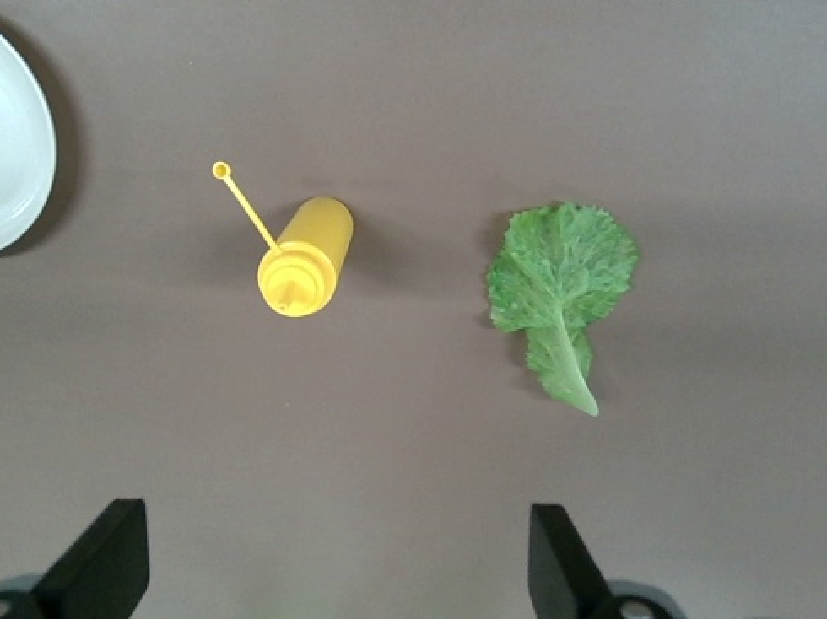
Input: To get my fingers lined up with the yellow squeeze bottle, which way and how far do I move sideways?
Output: 3.7 centimeters left
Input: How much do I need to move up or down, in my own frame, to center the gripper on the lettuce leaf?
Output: 3.4 centimeters up
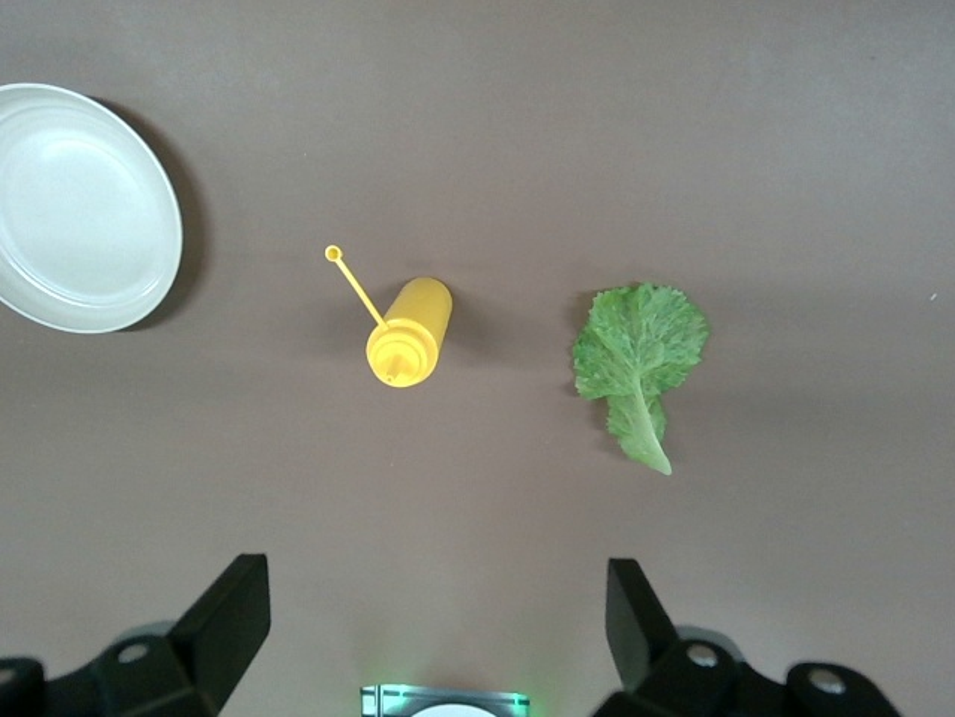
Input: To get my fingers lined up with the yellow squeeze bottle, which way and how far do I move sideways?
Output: 3.7 centimeters left
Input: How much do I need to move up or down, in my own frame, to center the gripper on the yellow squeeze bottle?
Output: 4.2 centimeters up
